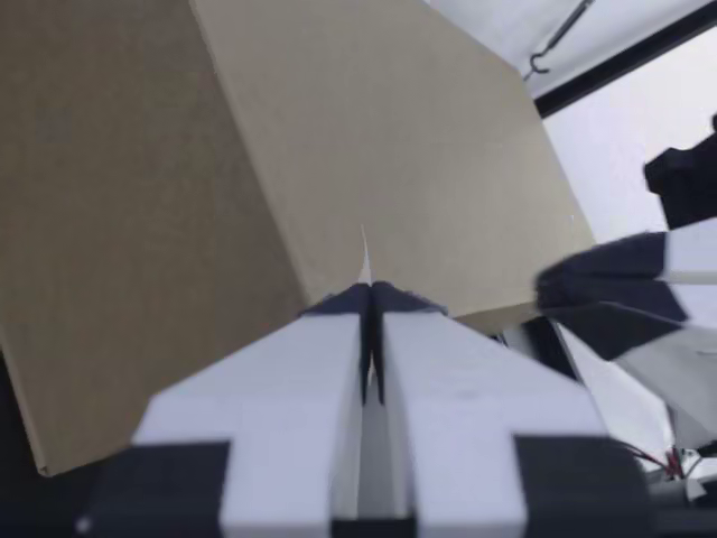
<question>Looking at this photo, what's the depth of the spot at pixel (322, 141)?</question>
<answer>It's about 22.8 centimeters away.</answer>
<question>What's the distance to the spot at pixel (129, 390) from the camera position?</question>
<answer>Approximately 21.6 centimeters.</answer>
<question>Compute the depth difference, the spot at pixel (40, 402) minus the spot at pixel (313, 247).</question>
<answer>3.8 centimeters.</answer>
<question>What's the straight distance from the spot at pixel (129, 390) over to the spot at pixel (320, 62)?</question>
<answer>12.8 centimeters or so.</answer>
